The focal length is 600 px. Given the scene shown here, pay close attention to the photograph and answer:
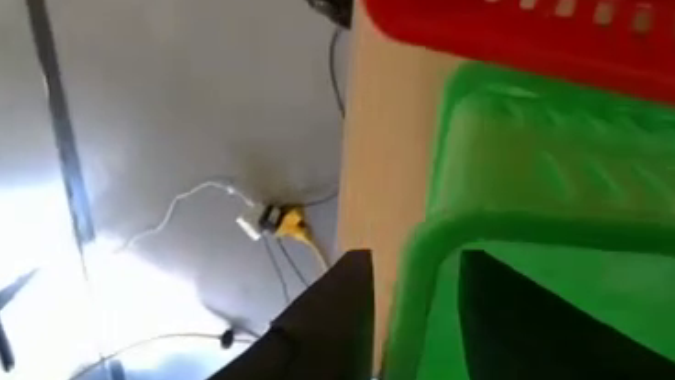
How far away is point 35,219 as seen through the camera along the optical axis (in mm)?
2205

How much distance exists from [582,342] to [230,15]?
1.440m

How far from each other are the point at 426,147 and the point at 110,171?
184.9cm

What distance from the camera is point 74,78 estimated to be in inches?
68.85

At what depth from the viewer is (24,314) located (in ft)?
8.544

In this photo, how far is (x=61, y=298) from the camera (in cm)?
241.4

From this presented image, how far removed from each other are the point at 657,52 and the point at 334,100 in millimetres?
1309

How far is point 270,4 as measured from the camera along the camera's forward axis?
53.20 inches

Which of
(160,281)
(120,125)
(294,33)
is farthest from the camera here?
(160,281)

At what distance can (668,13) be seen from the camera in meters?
0.128

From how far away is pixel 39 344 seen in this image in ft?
8.824

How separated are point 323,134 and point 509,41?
1363 millimetres

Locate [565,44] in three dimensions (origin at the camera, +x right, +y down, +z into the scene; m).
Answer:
(0.045, -0.029, 0.115)

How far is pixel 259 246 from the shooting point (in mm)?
1782

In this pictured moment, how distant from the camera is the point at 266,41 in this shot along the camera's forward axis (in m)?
1.404

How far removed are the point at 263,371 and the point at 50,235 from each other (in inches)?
94.44

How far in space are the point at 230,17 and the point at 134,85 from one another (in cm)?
41.0

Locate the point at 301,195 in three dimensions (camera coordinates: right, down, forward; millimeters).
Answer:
(-94, 14, 1608)

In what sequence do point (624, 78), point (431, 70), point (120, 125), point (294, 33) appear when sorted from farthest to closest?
point (120, 125) → point (294, 33) → point (431, 70) → point (624, 78)

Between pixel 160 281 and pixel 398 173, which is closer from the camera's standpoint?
pixel 398 173

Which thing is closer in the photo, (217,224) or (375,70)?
(375,70)

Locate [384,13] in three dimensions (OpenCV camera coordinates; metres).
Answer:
(0.010, -0.036, 0.121)
